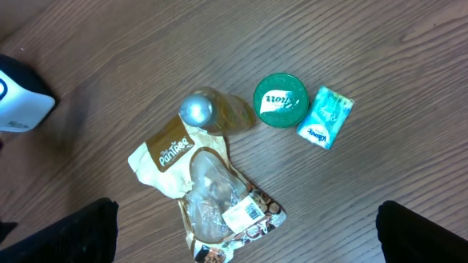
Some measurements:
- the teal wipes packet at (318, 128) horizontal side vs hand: right
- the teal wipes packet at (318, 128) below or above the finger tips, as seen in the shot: above
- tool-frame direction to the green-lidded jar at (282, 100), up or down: down
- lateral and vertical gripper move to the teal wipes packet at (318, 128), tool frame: 8.6 centimetres to the right, then 8.7 centimetres down
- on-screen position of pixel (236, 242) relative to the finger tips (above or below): below
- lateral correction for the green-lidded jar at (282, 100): right
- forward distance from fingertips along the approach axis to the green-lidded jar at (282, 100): 20.9 centimetres
